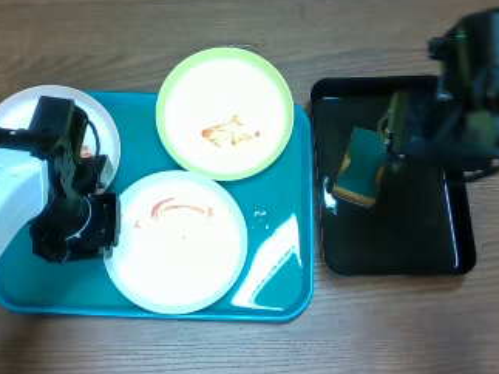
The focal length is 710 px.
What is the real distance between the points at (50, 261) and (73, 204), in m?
0.107
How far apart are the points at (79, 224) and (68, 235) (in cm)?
1.7
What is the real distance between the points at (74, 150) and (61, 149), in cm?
8.2
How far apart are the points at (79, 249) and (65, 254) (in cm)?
2.0
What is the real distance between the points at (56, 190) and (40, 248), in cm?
15.9
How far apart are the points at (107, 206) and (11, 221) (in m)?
0.239
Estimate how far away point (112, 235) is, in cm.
78.5
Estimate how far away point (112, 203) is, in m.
0.805
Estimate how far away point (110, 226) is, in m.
0.791
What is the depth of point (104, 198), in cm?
81.1
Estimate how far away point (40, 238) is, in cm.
81.0
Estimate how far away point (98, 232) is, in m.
0.792
